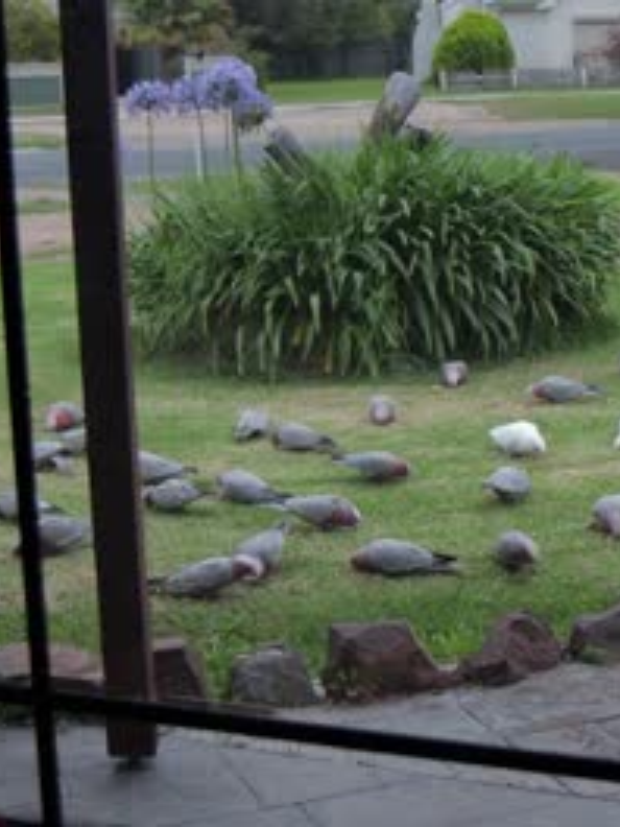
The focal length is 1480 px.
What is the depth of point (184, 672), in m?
2.900
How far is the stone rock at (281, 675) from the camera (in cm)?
306.1
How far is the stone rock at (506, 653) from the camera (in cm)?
312.7
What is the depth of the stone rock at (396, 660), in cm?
302.5
